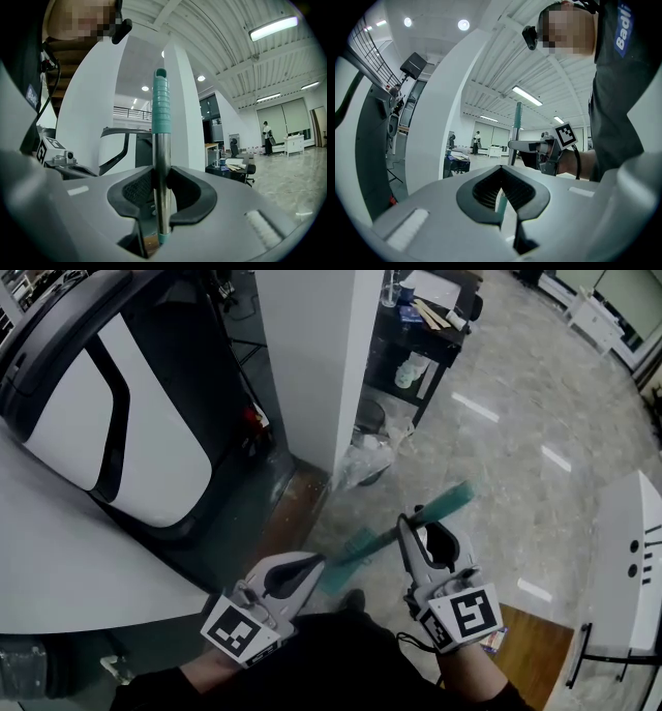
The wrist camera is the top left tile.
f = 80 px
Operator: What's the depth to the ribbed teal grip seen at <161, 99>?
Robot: 9.7 cm
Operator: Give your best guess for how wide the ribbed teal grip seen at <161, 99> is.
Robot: 2.3 cm
